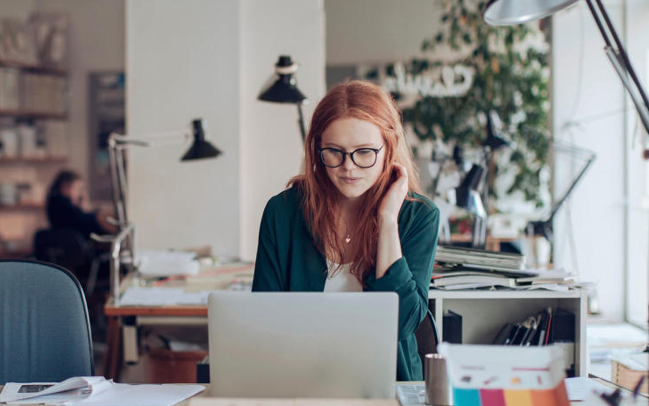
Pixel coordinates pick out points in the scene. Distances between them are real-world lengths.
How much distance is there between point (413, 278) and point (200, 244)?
2749 mm

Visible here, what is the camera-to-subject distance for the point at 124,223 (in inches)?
146

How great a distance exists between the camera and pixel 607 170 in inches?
198

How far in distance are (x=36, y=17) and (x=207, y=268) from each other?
4.12 meters

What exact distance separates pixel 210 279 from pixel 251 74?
1.73 m

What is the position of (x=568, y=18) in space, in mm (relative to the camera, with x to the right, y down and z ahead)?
(1427, -1084, 5053)

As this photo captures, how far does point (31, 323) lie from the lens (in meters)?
2.13

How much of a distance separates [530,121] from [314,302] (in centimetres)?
420

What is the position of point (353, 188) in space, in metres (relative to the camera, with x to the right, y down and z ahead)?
(0.07, -0.04, 2.03)

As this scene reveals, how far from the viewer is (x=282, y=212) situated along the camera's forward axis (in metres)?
2.18

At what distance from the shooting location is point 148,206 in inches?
183

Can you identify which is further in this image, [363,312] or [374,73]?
[374,73]

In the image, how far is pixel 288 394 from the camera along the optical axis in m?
1.47

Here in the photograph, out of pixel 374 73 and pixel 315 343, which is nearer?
pixel 315 343

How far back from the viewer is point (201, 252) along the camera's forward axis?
451 centimetres

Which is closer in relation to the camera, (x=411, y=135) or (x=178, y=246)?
(x=178, y=246)

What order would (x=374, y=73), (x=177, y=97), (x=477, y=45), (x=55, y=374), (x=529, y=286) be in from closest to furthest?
(x=55, y=374) → (x=529, y=286) → (x=177, y=97) → (x=477, y=45) → (x=374, y=73)

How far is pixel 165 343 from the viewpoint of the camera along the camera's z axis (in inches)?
141

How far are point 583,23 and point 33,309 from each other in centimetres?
392

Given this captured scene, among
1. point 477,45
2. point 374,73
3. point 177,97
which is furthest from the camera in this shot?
point 374,73

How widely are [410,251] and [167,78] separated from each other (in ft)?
9.32

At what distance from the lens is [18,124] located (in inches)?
257

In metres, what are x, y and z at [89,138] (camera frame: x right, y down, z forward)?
(-2.10, -0.57, 7.24)
